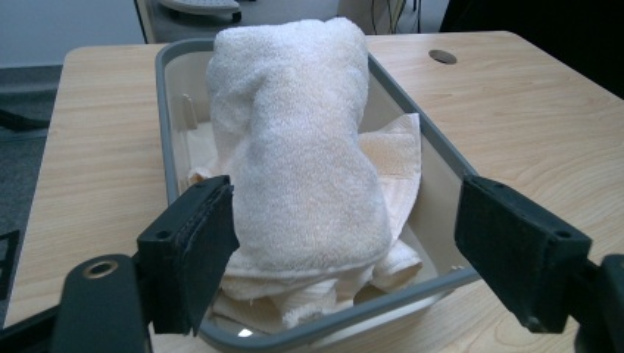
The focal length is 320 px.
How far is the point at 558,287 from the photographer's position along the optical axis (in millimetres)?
66

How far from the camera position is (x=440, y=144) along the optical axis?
0.241 meters

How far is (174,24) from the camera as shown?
168.9cm

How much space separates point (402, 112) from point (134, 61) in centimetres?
34.9

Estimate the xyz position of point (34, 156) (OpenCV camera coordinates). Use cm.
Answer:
(-89.3, -6.5, 101.8)

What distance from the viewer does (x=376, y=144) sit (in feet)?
0.911

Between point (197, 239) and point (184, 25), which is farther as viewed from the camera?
point (184, 25)

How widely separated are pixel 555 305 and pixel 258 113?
157 mm

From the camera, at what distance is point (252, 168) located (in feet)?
0.591

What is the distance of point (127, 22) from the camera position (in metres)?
1.214

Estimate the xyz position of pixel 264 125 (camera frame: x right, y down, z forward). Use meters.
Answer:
(-0.027, -0.029, 0.179)

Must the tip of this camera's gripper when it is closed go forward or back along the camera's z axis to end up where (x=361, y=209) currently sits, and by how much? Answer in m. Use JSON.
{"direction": "forward", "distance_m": 0.062}

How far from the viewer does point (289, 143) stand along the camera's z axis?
16.8cm

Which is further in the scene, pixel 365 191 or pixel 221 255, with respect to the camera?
pixel 365 191

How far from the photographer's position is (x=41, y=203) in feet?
0.848

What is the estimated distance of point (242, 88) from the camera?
196 millimetres

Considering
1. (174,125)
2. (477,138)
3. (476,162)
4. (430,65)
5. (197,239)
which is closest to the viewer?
(197,239)

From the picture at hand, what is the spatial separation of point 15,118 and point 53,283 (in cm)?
117.7

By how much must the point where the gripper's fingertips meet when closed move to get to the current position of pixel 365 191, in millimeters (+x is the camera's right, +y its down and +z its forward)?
(21, 1, 67)

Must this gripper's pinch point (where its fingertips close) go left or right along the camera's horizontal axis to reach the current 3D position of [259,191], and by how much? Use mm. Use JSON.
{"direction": "left", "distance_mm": 38}

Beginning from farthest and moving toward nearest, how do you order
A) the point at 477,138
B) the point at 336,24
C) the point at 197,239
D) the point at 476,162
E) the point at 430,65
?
the point at 430,65
the point at 477,138
the point at 476,162
the point at 336,24
the point at 197,239

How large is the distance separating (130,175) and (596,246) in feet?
1.464

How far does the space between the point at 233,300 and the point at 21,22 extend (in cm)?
146.0

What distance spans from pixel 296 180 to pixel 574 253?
0.388 ft

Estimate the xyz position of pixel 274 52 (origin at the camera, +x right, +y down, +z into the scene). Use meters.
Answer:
(-0.022, -0.072, 0.185)

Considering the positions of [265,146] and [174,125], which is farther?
[174,125]

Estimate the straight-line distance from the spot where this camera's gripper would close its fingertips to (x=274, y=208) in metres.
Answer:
0.059
